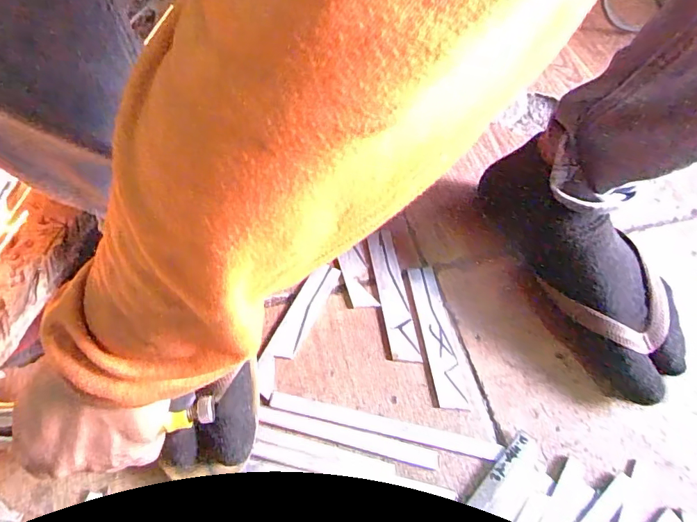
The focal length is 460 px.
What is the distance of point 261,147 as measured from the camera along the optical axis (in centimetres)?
10.3

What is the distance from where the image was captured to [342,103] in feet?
0.314

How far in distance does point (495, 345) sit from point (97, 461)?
315 millimetres

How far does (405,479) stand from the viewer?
0.348m

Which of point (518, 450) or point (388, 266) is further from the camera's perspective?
point (388, 266)

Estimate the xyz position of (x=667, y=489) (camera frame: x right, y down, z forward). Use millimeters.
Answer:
(235, 169, 355)

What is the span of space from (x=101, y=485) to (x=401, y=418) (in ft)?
0.758

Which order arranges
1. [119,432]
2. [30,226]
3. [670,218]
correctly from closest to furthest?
1. [119,432]
2. [30,226]
3. [670,218]

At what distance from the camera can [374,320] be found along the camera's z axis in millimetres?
411

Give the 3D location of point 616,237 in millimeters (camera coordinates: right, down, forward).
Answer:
(220, -19, 395)

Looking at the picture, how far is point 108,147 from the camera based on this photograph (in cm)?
23.7

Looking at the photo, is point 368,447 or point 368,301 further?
point 368,301

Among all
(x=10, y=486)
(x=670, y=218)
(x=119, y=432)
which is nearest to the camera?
(x=119, y=432)

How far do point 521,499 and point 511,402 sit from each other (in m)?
0.070

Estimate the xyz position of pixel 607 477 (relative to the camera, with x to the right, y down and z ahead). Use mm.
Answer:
(192, 162, 356)

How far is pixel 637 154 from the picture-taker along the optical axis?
0.317 metres

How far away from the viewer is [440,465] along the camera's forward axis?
1.166 feet

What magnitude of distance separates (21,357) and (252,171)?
0.381 metres

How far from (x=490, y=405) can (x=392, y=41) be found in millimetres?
349

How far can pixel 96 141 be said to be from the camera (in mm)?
232

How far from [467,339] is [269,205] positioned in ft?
1.074

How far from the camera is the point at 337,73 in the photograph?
0.299 feet

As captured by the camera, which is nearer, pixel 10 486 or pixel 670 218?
pixel 10 486
